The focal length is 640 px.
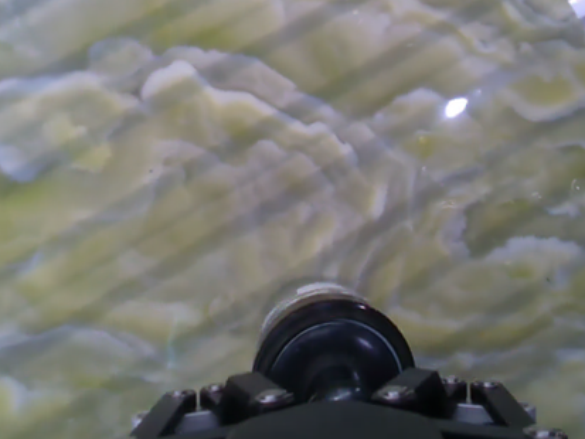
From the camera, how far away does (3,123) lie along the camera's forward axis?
0.352 metres

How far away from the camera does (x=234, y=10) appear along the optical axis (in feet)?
1.174

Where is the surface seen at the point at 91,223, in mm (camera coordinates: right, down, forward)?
(-107, 2, 355)

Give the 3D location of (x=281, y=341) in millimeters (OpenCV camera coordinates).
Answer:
(-4, 42, 219)

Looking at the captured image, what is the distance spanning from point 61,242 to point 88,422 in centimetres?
9.7

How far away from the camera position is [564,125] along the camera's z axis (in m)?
0.368

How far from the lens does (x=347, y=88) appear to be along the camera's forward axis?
36.1 cm

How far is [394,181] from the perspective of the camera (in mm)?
363

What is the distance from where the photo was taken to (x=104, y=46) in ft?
1.163

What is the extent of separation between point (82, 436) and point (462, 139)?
265 mm

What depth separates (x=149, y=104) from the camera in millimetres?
356

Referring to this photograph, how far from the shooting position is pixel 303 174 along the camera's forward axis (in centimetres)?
36.0

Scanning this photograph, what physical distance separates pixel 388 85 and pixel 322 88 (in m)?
0.039

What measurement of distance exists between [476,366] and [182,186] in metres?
0.197

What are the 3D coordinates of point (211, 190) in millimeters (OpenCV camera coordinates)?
(-44, -16, 358)

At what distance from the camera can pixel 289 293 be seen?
361mm

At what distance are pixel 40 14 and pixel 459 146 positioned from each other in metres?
0.241

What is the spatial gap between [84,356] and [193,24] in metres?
0.188
